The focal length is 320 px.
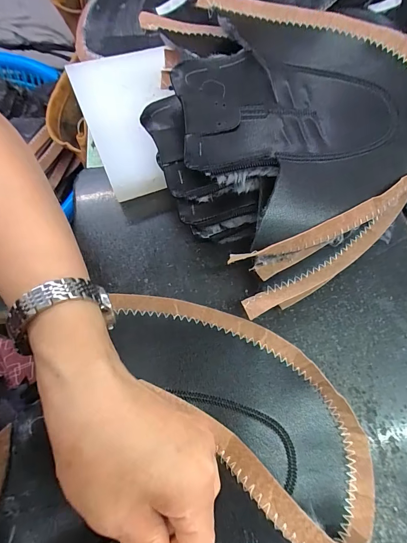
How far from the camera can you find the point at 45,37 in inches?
36.51

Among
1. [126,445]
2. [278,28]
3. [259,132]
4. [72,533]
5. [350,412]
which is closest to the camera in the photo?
[126,445]

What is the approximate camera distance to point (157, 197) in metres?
0.312

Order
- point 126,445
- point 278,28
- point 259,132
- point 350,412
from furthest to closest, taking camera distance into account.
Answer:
point 278,28 → point 259,132 → point 350,412 → point 126,445

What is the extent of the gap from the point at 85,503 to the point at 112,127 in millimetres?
315

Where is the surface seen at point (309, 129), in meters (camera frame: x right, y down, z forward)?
(0.085, -0.113, 0.249)

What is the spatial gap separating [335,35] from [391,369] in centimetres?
29.0

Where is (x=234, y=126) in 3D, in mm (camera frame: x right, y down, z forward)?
(24, -109, 241)

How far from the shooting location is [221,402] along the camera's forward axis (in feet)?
0.734

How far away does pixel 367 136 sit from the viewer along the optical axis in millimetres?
257

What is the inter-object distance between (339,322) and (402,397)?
71mm

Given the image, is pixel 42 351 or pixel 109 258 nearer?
pixel 42 351

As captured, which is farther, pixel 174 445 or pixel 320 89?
pixel 320 89

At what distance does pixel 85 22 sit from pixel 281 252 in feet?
1.492

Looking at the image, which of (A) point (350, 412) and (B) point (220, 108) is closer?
(A) point (350, 412)

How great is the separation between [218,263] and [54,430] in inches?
6.88

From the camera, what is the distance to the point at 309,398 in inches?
8.75

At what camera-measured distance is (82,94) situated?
36.1 cm

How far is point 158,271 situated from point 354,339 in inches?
6.81

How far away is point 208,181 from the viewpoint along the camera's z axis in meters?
0.243

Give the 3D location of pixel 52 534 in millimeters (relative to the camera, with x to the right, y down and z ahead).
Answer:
(-84, 148, 183)

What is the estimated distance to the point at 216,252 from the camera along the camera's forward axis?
11.10 inches

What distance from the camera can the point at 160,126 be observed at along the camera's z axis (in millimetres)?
263
